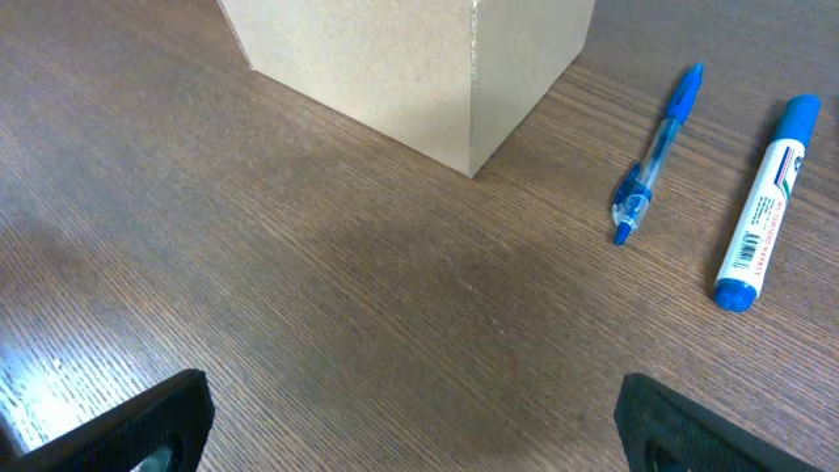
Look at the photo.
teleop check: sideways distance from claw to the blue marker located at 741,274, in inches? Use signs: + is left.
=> -5.4
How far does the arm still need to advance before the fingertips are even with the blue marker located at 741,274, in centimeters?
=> 8.5
